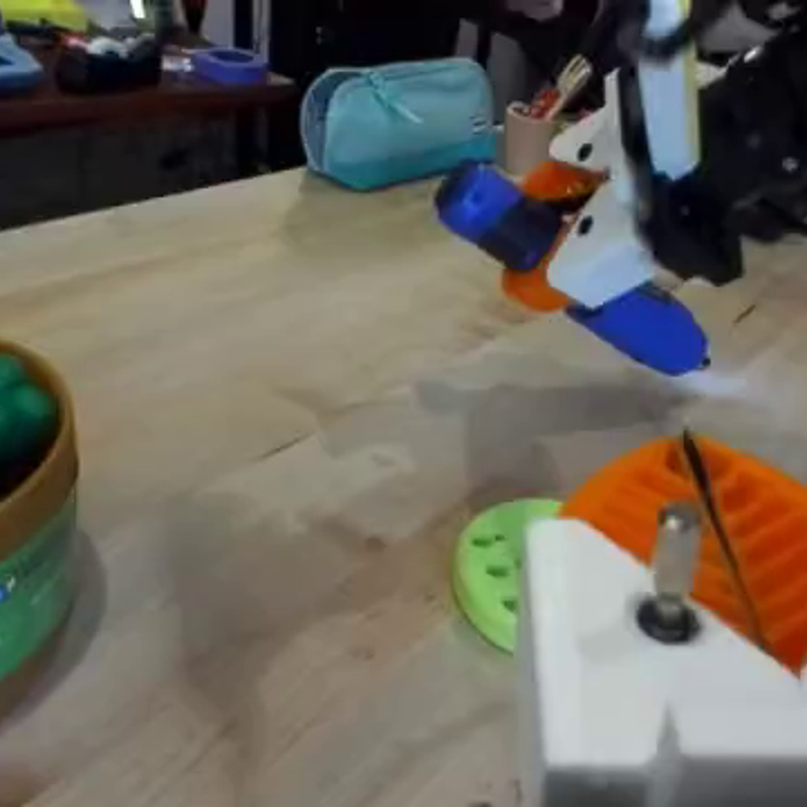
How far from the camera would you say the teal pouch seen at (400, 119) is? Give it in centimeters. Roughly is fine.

80 centimeters from the camera.

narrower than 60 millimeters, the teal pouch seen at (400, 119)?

No

